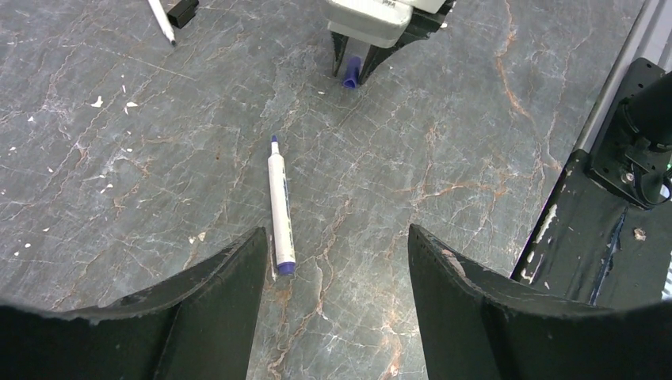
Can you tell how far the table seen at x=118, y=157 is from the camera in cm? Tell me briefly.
That's 26.0 centimeters.
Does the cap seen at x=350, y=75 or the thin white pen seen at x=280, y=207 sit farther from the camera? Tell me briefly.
The cap is deeper.
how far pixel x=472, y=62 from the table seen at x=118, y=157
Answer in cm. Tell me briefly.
34.5 centimeters
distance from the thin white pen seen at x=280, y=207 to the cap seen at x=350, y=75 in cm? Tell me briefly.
I'd say 14.3 centimeters.
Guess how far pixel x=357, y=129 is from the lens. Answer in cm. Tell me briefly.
About 30.6 centimeters from the camera.
